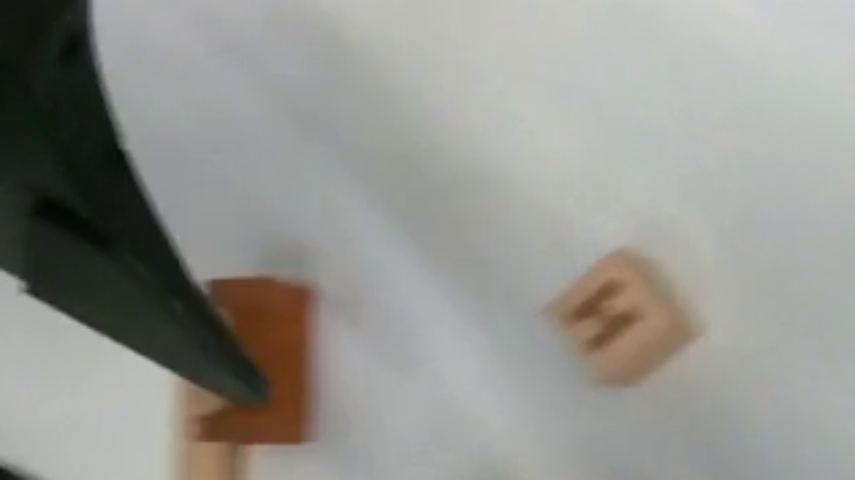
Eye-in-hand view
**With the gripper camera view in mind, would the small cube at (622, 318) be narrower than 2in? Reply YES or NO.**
YES.

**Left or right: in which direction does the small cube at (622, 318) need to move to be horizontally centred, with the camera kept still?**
Left.

